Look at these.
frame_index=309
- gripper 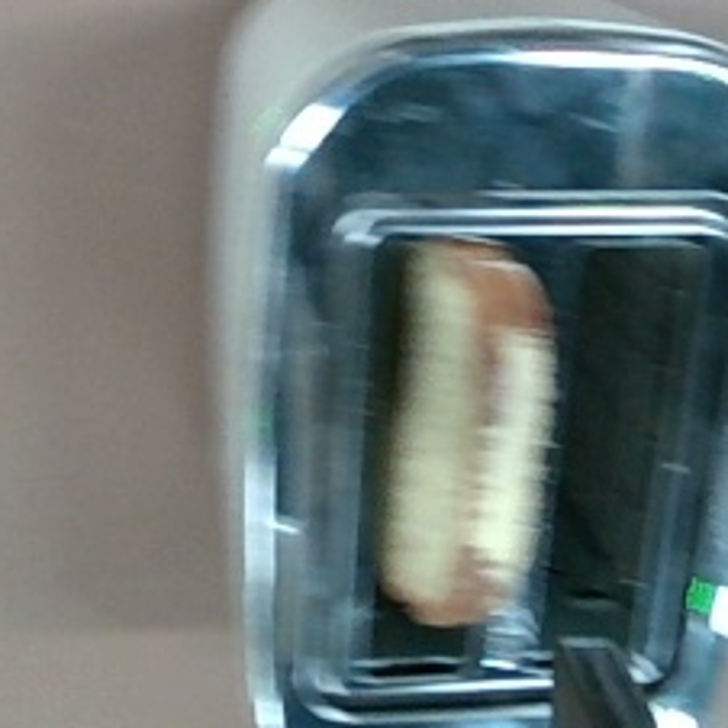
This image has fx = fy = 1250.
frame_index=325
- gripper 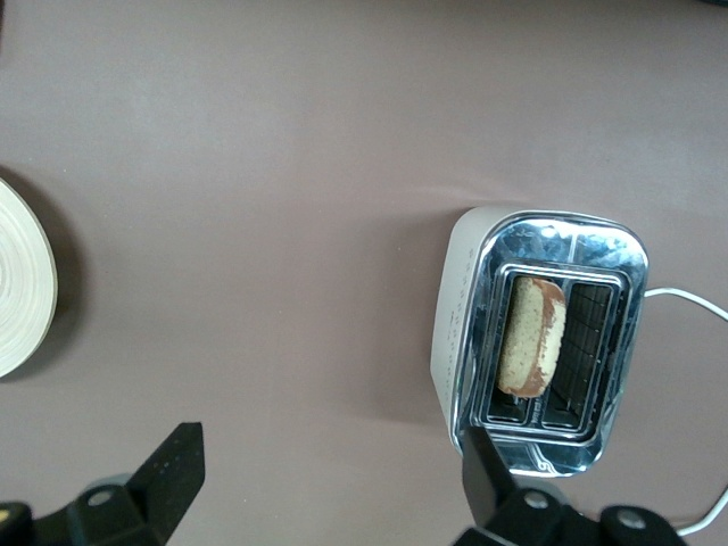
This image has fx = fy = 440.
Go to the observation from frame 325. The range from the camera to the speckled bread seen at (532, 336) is 37.3 centimeters.
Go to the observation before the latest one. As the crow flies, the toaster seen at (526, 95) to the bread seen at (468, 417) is 8.6 centimeters.
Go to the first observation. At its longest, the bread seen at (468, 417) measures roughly 10.9 centimeters.
